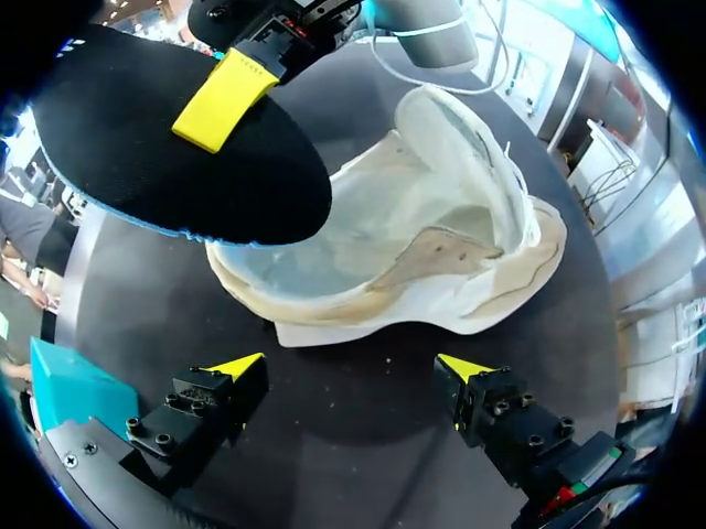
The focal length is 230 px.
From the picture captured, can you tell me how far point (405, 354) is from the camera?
179 millimetres

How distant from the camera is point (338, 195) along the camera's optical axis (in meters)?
0.14

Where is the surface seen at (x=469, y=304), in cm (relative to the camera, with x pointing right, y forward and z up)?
(8.2, 14.6, -2.4)

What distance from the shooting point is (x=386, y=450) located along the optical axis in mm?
148

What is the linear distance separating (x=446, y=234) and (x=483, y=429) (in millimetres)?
78

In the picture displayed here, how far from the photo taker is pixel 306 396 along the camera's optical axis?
171 mm

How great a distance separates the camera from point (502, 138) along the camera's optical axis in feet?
0.91

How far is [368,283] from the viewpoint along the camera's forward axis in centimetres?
10.7

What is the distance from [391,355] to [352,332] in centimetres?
4.0

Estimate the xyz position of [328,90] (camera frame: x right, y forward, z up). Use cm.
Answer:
(-4.5, 36.1, 35.4)

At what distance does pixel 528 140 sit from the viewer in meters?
0.28

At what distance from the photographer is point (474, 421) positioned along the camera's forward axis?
6.0 cm

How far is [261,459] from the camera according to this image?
14.7cm

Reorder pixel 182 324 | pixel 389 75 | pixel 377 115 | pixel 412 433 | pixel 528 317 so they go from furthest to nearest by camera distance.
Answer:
pixel 389 75, pixel 377 115, pixel 182 324, pixel 528 317, pixel 412 433

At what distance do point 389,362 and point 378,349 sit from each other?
0.01 m

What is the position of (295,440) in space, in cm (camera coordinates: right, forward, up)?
(-4.7, 15.5, -14.5)

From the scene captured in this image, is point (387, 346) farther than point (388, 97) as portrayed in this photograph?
No

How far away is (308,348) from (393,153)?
0.524 feet

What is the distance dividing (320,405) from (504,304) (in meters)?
0.17

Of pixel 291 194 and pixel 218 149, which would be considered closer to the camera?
pixel 218 149

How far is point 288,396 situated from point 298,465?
68 mm

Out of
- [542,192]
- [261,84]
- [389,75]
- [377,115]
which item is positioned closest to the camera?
[261,84]

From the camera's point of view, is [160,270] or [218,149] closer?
[218,149]
